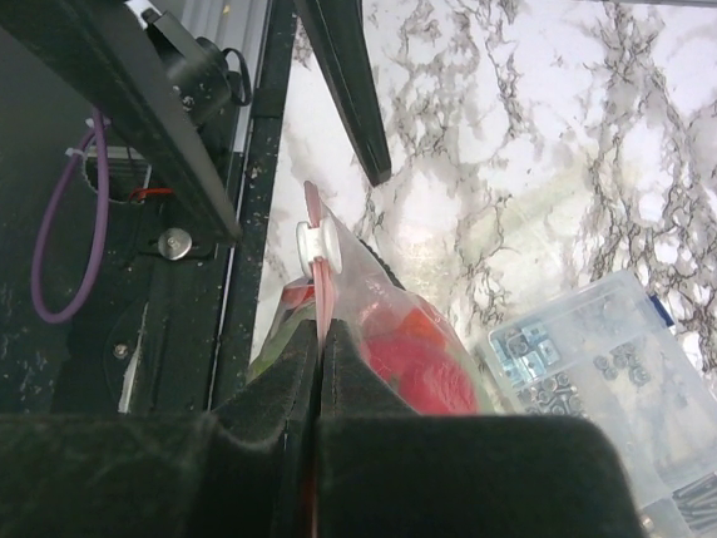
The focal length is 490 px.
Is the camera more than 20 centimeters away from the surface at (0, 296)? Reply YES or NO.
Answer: YES
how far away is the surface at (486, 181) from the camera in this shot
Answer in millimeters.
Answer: 463
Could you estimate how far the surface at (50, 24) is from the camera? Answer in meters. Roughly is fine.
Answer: 0.09
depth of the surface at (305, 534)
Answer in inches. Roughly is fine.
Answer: 3
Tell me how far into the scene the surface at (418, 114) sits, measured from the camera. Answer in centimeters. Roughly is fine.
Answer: 48
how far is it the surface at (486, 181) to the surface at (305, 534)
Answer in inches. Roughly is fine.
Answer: 17
